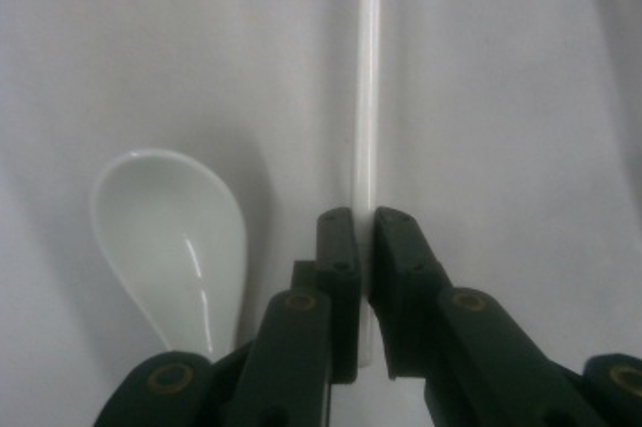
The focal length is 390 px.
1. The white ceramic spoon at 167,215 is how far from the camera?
roughly 4.4 inches
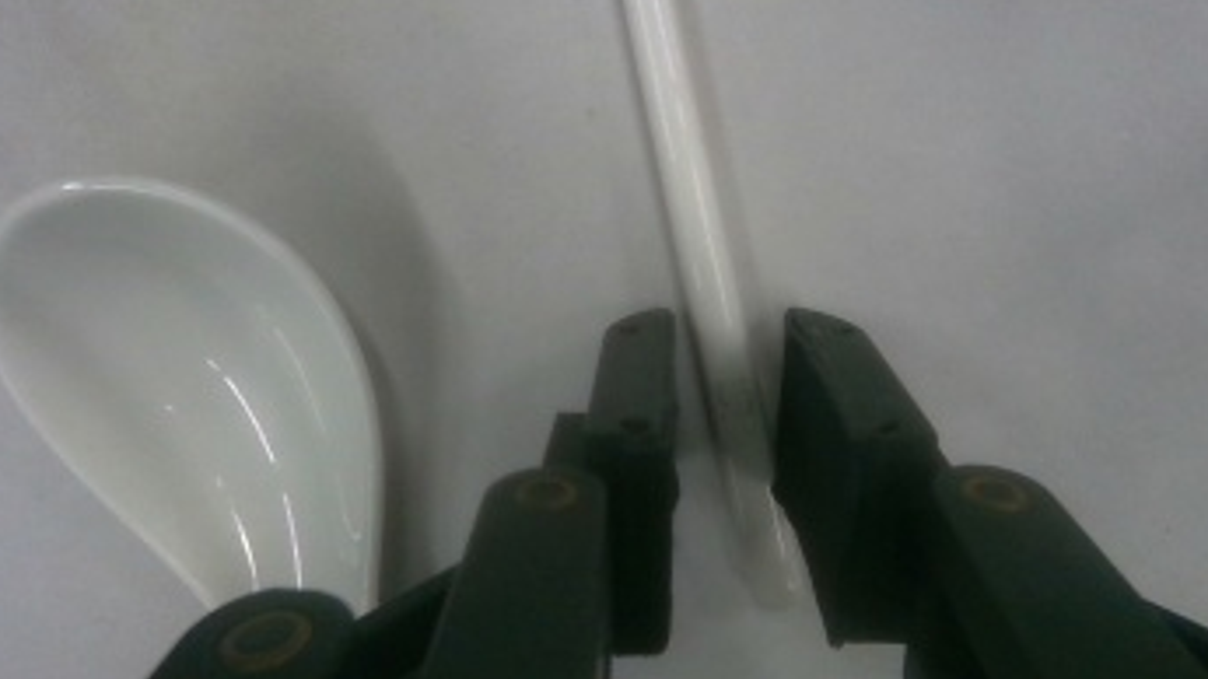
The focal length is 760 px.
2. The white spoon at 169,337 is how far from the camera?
roughly 3.7 inches
